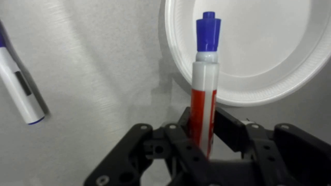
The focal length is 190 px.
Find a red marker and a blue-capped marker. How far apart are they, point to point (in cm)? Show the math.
Red marker: pixel (198, 113), depth ≈ 13.9 cm
Blue-capped marker: pixel (208, 36), depth ≈ 12.7 cm
Offset in the image plane ≈ 5.3 cm
Depth offset = 13.9 - 12.7 = 1.2 cm
Total distance = sqrt(offset in the image plane^2 + depth offset^2) = sqrt(5.3^2 + 1.2^2) = 5.4 cm
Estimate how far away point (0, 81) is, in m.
0.234
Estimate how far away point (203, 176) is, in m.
0.076
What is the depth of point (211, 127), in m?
0.143
